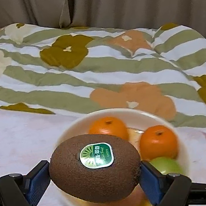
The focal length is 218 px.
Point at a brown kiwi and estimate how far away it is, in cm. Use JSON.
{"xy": [95, 171], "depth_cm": 11.7}
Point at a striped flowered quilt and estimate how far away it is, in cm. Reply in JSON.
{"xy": [66, 71], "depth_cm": 89.5}
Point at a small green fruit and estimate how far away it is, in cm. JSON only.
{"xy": [166, 165], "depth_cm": 23.7}
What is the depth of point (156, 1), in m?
1.149
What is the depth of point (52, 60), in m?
0.964
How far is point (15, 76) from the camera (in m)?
0.878
